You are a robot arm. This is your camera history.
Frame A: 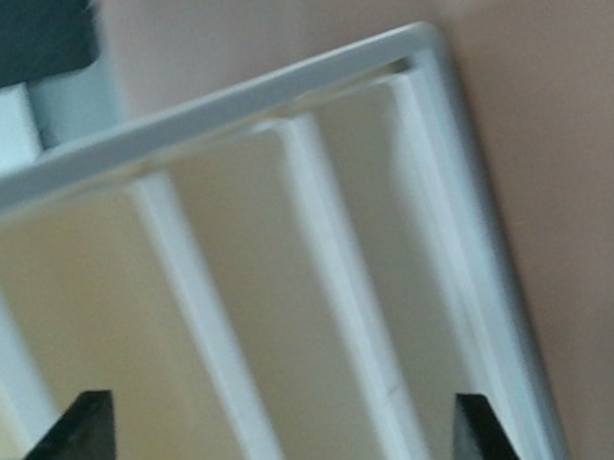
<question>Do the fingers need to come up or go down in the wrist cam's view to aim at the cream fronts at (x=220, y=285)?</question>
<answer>up</answer>
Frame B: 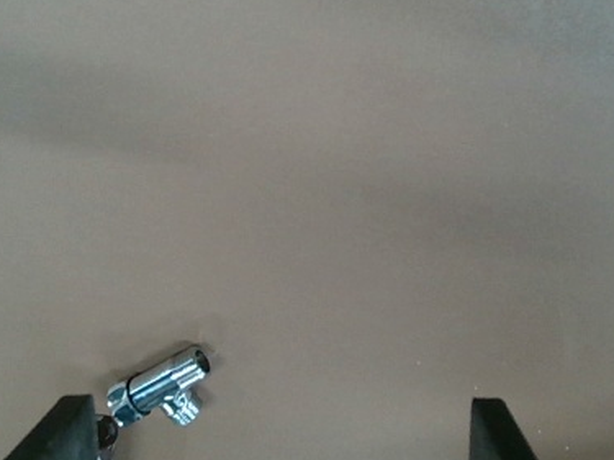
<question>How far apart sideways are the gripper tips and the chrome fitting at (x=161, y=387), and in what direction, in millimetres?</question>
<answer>81 to the left</answer>
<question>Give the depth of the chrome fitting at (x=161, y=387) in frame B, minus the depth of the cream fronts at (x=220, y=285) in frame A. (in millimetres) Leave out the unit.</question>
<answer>107</answer>
